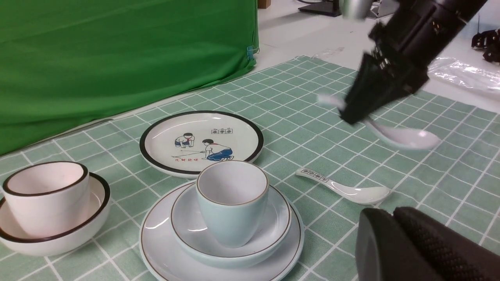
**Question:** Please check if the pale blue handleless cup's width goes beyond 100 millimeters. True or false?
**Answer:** false

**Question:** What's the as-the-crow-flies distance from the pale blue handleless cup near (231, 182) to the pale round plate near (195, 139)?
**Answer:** I'd say 212 millimeters.

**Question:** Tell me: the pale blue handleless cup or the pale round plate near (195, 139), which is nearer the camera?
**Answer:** Going with the pale blue handleless cup.

